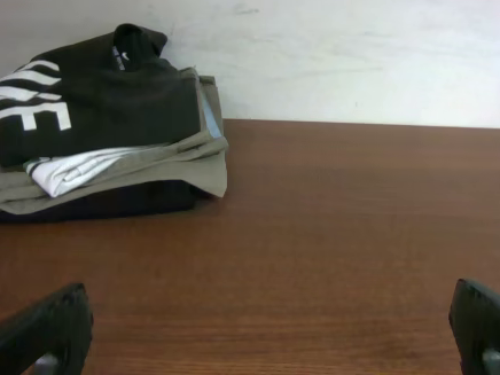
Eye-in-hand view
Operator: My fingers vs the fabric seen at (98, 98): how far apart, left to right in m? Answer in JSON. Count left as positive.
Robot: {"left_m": 0.200}
